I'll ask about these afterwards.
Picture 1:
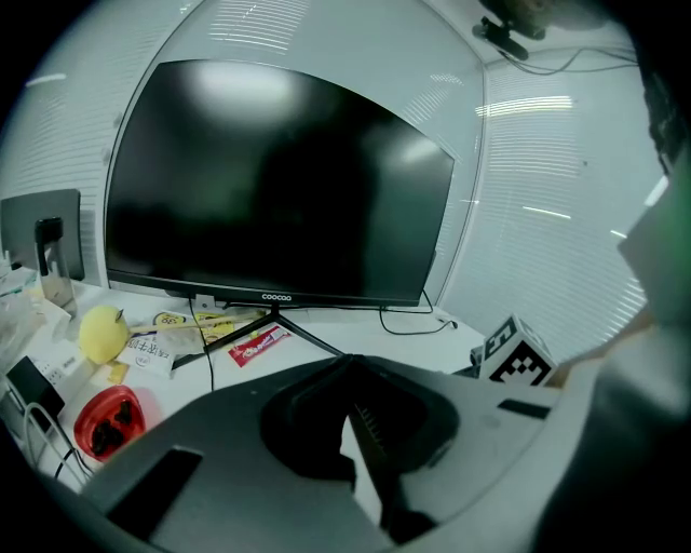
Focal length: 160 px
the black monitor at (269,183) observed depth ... 187 millimetres
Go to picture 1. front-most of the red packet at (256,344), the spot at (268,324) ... the red packet at (256,344)
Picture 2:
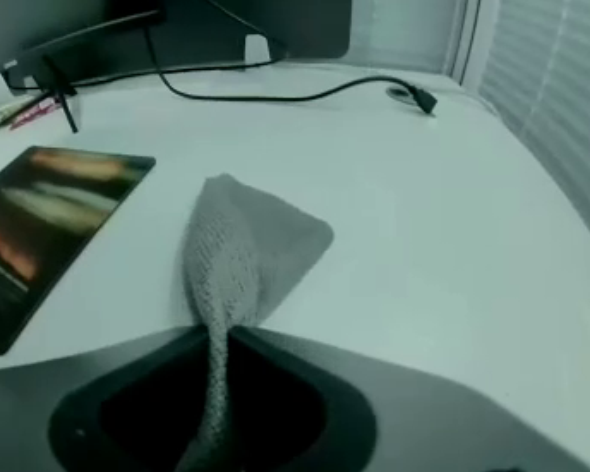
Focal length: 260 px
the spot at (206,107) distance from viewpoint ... 284 millimetres
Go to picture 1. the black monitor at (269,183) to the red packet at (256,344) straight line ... 257 millimetres
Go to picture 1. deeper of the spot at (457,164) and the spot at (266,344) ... the spot at (457,164)
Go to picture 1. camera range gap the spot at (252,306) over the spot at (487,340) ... 158 millimetres
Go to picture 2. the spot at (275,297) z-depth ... 144 millimetres
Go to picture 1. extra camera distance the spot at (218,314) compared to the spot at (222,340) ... 54 millimetres
